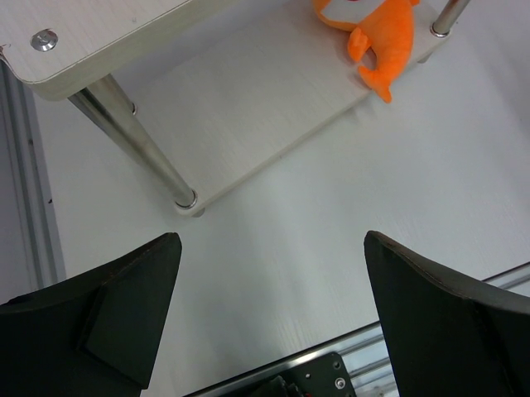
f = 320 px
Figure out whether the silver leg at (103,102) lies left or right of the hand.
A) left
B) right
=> A
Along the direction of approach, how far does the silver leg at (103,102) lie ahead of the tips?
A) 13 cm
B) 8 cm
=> B
